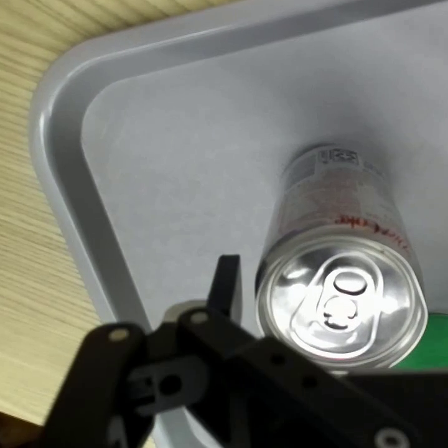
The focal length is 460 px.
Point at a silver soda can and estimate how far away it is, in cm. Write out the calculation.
Location: (339, 296)
Edge pixels: (259, 265), (412, 250)
Apparent size = √((412 − 259)² + (265 − 250)²) = 154 px
Real size ≈ 4.8 cm
Depth = focal length × real size / apparent size = 460 × 4.8 / 154 = 14.3 cm
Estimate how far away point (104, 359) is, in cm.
10.0
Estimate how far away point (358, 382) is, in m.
0.095
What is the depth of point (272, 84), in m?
0.219
